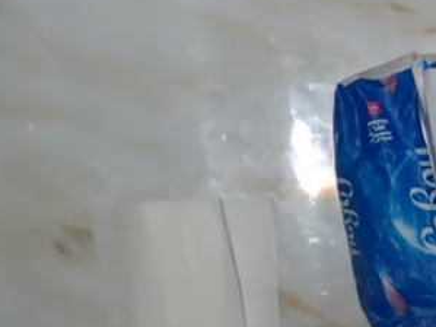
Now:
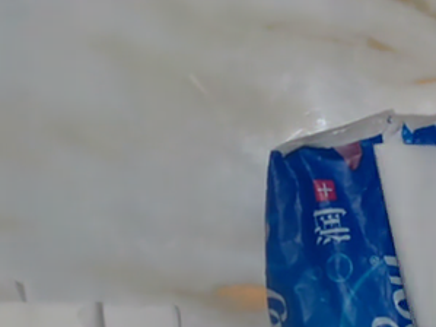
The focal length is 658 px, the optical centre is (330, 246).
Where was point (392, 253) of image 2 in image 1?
[423, 146]
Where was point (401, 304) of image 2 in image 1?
[428, 178]
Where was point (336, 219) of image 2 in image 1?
[382, 126]
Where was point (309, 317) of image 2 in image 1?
[369, 191]
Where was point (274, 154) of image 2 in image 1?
[339, 85]
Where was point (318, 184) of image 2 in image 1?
[369, 104]
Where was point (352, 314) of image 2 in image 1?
[396, 186]
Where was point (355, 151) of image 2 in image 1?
[392, 80]
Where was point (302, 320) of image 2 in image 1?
[364, 193]
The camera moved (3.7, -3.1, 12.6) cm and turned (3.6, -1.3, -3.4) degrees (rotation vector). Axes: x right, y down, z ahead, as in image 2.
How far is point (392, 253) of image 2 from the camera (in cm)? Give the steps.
Same point in image 1: (423, 146)
Lens distortion: small
With the camera's turn undone = (423, 146) rotated by (-3.6, 1.3, 3.4) degrees = (442, 194)
Parallax in y = 194 - 253 = -59 px
Pixels from centre = 194 - 246 = -52 px
Depth = (focal length * move down - pixels from centre * move ahead) / parallax = (658 * (-3.1) - (-52) * 12.6) / (-59) = (-2039.8 - (-655.2)) / (-59) = -1384.6 / (-59) = 23.5 cm
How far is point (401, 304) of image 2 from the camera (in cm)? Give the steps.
Same point in image 1: (428, 178)
Lens distortion: small
With the camera's turn undone = (428, 178) rotated by (-3.6, 1.3, 3.4) degrees = (446, 226)
Parallax in y = 226 - 304 = -78 px
Pixels from centre = 226 - 246 = -20 px
Depth = (focal length * move down - pixels from centre * move ahead) / parallax = (658 * (-3.1) - (-20) * 12.6) / (-78) = (-2039.8 - (-252)) / (-78) = -1787.8 / (-78) = 22.9 cm
